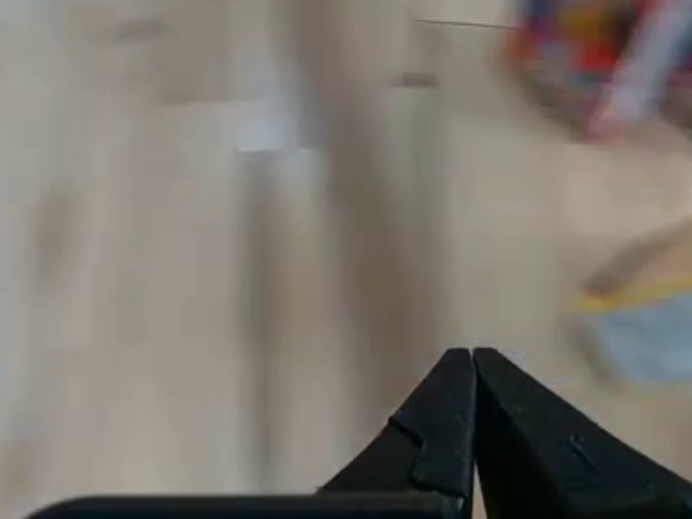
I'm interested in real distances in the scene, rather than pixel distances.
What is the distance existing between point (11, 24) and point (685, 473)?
458 mm

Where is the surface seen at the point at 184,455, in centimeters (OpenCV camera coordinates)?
(-7.1, 8.8, 27.1)

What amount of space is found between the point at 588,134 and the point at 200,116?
0.226 metres

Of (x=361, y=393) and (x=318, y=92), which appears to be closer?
(x=361, y=393)

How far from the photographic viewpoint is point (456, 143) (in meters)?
0.303

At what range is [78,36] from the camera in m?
0.399

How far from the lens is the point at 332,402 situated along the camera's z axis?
0.282 metres

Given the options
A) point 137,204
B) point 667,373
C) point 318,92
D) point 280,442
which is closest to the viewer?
point 667,373

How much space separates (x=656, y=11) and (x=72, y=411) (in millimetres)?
310

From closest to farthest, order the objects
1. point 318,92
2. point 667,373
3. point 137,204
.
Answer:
1. point 667,373
2. point 137,204
3. point 318,92

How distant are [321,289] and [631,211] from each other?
16.4 centimetres

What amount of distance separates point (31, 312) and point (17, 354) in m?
0.021

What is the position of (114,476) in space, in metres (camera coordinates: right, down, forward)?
(-0.100, 0.095, 0.267)

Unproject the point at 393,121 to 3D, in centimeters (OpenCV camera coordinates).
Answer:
(3.1, -8.6, 36.8)

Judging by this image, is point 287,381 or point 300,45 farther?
point 300,45

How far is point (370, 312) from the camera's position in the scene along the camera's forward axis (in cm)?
30.4

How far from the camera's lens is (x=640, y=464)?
0.195ft

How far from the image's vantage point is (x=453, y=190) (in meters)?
0.288

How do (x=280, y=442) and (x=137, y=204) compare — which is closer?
(x=280, y=442)

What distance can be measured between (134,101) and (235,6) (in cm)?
10.4

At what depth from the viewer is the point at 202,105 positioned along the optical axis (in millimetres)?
373

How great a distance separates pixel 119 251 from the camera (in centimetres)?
32.2

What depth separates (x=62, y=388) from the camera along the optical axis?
286 mm
